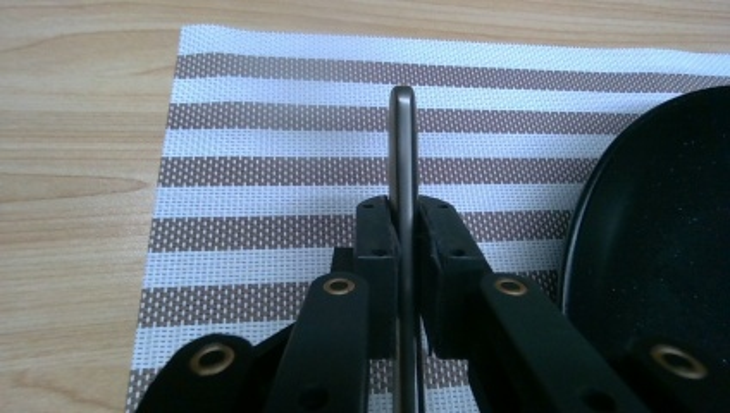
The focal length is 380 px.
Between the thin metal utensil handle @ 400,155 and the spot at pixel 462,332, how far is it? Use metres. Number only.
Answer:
0.043
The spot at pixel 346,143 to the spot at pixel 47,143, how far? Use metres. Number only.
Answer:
0.101
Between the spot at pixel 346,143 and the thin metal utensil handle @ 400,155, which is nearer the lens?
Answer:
thin metal utensil handle @ 400,155
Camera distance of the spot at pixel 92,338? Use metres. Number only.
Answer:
0.105
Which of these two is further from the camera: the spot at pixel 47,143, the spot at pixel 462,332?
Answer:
spot at pixel 47,143
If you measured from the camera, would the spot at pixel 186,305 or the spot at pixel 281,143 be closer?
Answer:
spot at pixel 186,305
